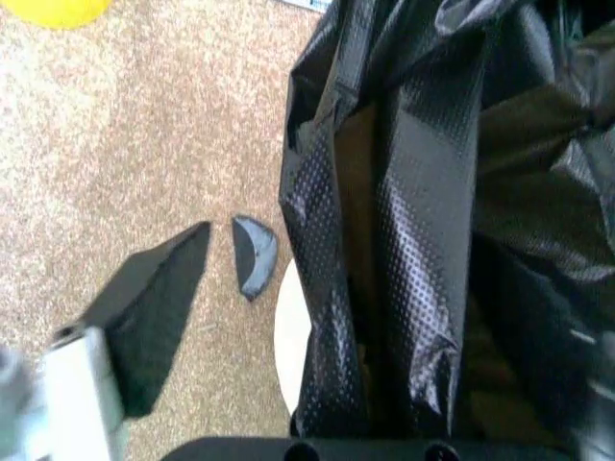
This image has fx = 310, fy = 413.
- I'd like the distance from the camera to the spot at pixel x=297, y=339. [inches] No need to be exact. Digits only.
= 12
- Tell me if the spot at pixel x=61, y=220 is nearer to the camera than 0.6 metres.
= yes
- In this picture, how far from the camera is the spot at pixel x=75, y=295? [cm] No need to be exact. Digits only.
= 27
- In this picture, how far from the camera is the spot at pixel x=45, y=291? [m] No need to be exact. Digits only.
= 0.27
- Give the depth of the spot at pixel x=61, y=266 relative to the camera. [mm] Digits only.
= 275
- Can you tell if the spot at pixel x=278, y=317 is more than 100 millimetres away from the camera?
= yes
